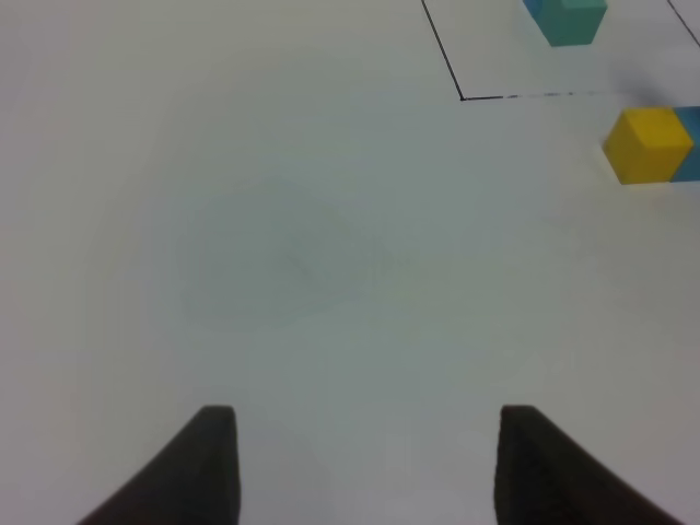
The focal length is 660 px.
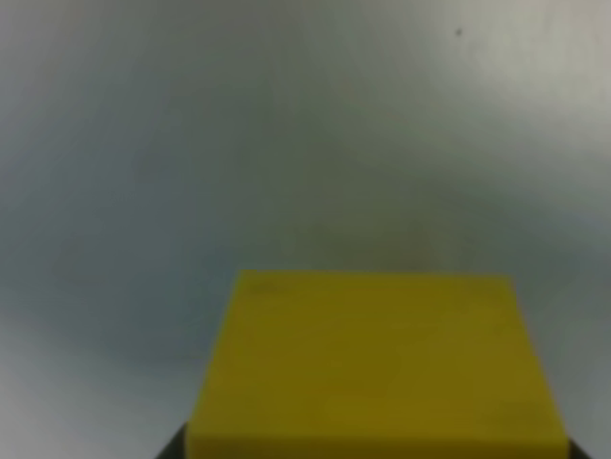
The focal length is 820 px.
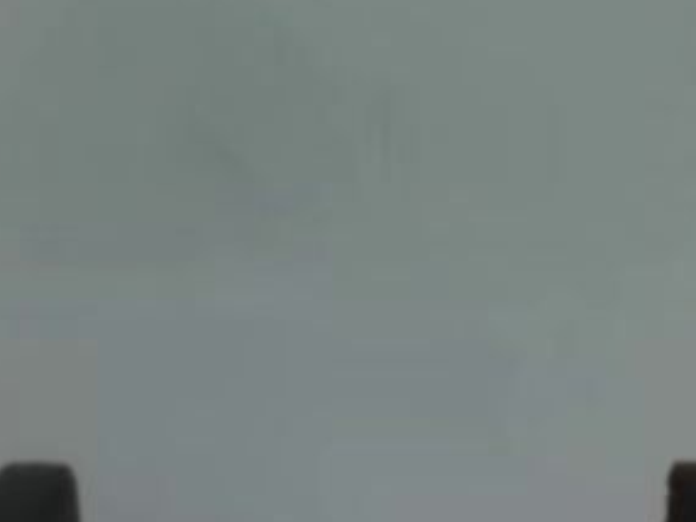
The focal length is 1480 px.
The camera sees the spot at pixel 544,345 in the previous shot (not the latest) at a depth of 0.142 m.
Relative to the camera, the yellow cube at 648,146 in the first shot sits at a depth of 0.408 m.
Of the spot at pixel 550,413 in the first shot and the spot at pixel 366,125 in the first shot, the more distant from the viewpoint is the spot at pixel 366,125 in the first shot.
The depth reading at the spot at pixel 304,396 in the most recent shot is 0.344 m.
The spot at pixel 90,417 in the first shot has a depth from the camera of 0.319 m.
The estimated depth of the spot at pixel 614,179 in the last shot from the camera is 0.382 m.
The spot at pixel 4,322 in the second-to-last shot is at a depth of 0.148 m.
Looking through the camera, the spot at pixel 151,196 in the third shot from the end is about 0.407 m away.
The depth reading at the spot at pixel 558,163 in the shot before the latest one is 0.129 m.
